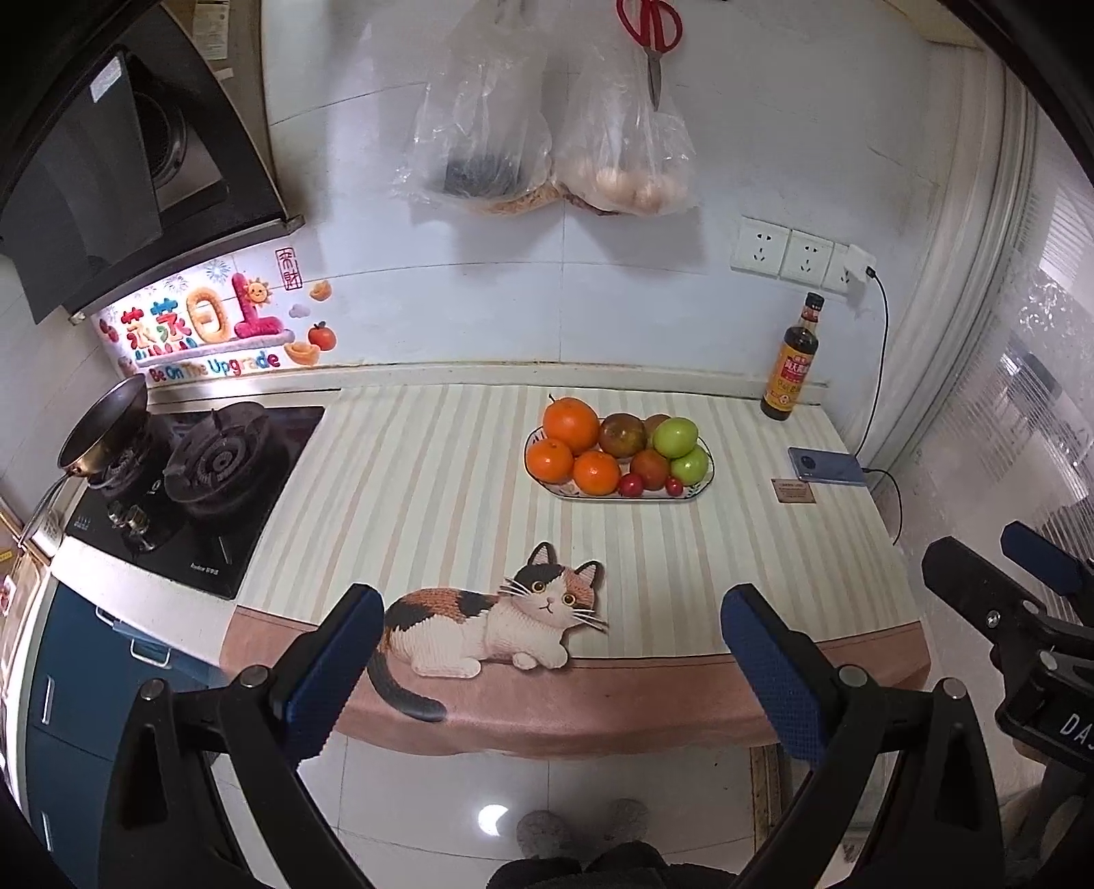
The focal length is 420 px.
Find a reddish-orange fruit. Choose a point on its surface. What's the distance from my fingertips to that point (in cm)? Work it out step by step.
Where the fingertips would meet: pixel (550, 574), depth ~ 13.1 cm
Reddish-orange fruit: pixel (571, 421), depth ~ 58.0 cm
Ahead = object depth - fingertip depth = 58.0 - 13.1 = 44.9 cm
Right of the fingertips ~ 2.9 cm
Down from the fingertips ~ -9.4 cm
Distance = sqrt(ahead**2 + right**2 + down**2) = sqrt(44.9**2 + 2.9**2 + (-9.4)**2) = 46.0 cm
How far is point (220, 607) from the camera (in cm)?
43.1
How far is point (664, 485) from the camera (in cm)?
56.6
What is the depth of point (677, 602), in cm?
47.5
